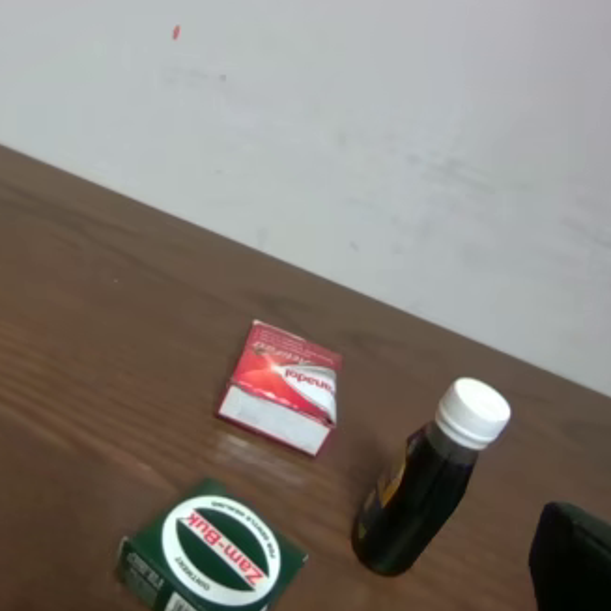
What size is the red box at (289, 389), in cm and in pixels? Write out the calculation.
True size ≈ 6.5 cm
Endpoints: (236, 368), (335, 408)
Size in pixels = √((335 - 236)² + (408 - 368)²) = 107 px
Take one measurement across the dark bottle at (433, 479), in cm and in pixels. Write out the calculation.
True size ≈ 3.3 cm
Endpoints: (404, 459), (461, 499)
Size in pixels = √((461 - 404)² + (499 - 459)²) = 70 px
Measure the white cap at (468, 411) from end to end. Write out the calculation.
True size ≈ 2.9 cm
Endpoints: (445, 393), (497, 433)
Size in pixels = √((497 - 445)² + (433 - 393)²) = 66 px
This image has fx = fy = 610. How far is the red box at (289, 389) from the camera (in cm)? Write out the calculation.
Depth = focal length · true size / size in pixels = 610 · 6.5 / 107 = 37.1 cm
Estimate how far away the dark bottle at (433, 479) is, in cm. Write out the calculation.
Depth = focal length · true size / size in pixels = 610 · 3.3 / 70 = 28.8 cm
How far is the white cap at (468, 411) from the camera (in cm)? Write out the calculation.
Depth = focal length · true size / size in pixels = 610 · 2.9 / 66 = 26.8 cm
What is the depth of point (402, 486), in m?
0.30
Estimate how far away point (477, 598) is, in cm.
33.0
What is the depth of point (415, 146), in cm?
53.0
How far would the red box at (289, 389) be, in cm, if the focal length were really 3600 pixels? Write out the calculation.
Depth = focal length · true size / size in pixels = 3600 · 6.5 / 107 = 218.7 cm
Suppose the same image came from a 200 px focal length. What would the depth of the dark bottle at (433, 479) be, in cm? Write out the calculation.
Depth = focal length · true size / size in pixels = 200 · 3.3 / 70 = 9.4 cm
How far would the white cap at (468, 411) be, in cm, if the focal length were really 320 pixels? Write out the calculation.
Depth = focal length · true size / size in pixels = 320 · 2.9 / 66 = 14.1 cm
